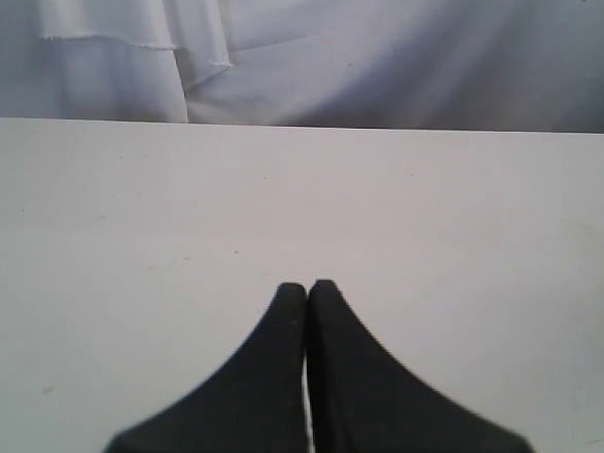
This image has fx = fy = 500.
which farther the spot at pixel [394, 91] or the spot at pixel [50, 403] - The spot at pixel [394, 91]
distance between the spot at pixel [389, 227] and the spot at pixel [394, 91] - 44 cm
the spot at pixel [133, 340] camera range - 37 cm
